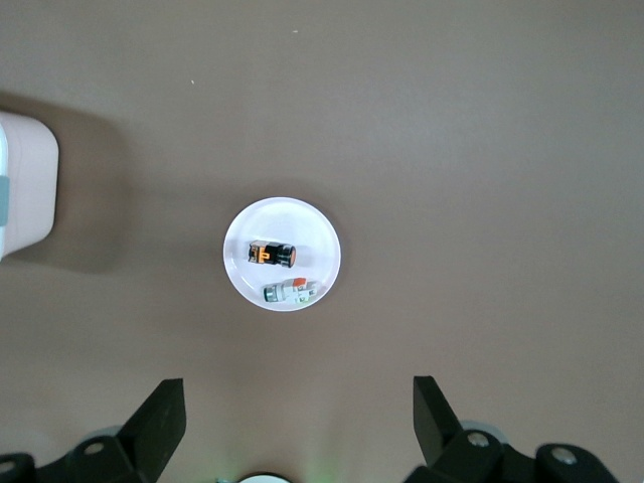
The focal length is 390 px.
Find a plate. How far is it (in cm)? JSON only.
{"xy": [283, 220], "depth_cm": 61.2}
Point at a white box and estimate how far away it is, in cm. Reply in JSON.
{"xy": [27, 145], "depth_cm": 51.9}
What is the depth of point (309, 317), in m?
0.650
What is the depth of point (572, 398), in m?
0.665
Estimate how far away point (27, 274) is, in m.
0.649
